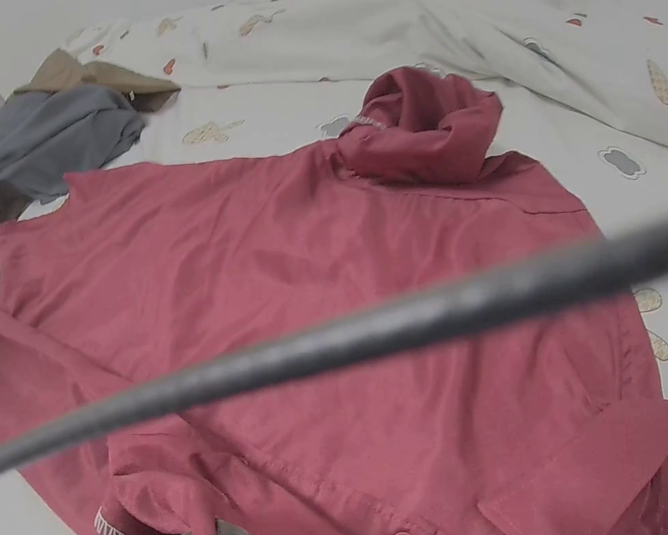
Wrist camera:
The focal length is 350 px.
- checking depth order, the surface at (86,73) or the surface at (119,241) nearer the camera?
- the surface at (119,241)
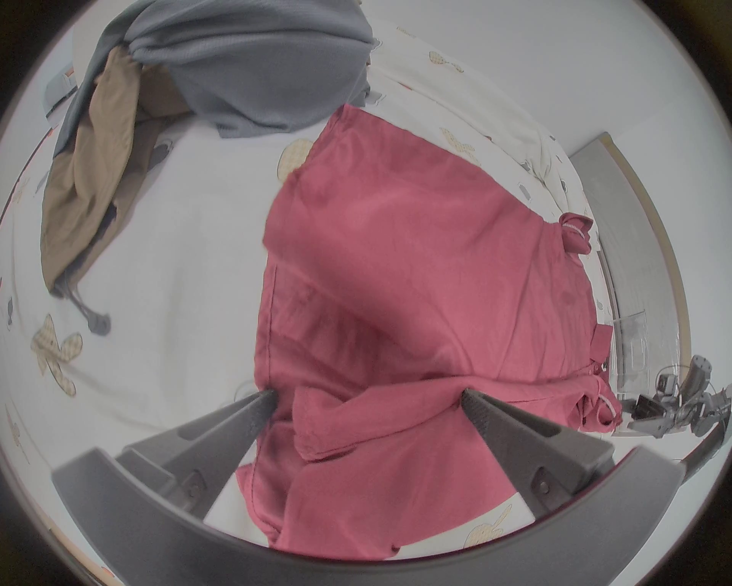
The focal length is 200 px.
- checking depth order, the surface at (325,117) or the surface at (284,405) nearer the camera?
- the surface at (284,405)
